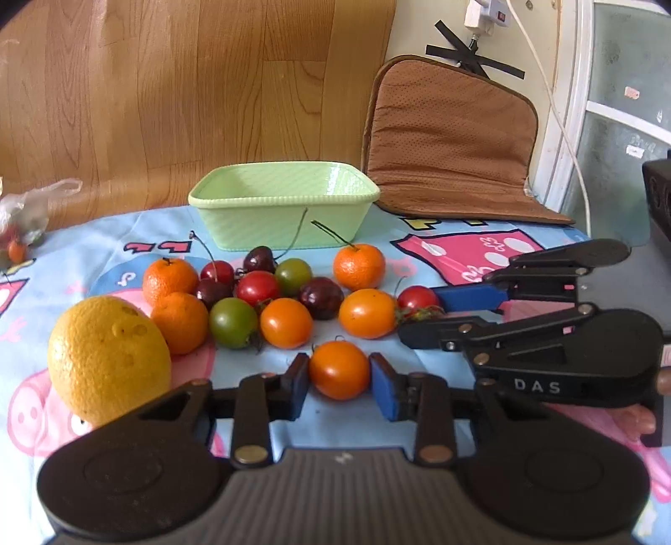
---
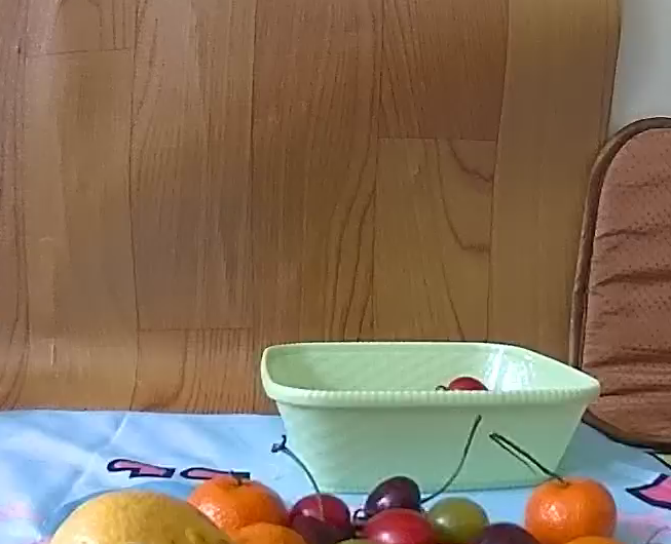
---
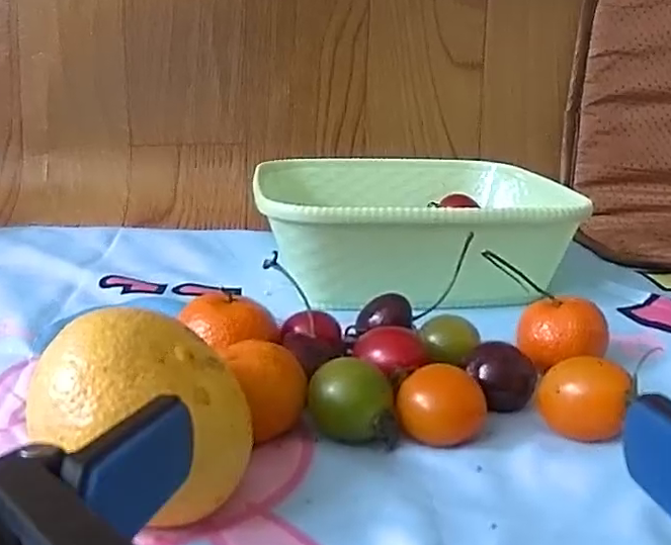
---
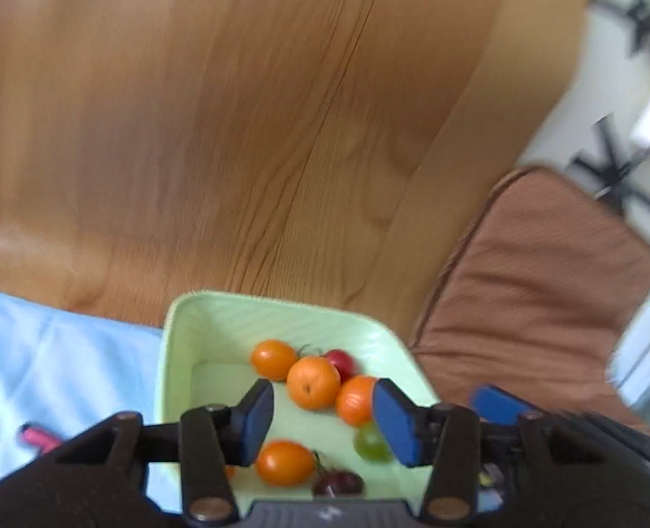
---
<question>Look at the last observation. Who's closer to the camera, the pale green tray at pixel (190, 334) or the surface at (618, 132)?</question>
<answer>pale green tray at pixel (190, 334)</answer>
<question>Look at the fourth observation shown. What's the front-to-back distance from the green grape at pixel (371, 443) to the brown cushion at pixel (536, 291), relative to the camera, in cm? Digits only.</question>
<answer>15.4</answer>
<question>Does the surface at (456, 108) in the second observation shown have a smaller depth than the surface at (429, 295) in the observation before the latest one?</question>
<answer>No</answer>
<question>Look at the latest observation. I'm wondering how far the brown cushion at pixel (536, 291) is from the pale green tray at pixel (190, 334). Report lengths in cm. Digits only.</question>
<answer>34.8</answer>
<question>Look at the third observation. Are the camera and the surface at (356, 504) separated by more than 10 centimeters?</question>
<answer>Yes</answer>
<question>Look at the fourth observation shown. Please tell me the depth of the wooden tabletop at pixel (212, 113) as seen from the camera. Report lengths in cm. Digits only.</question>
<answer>26.7</answer>
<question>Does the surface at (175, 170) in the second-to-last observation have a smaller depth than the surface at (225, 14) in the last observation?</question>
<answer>No</answer>
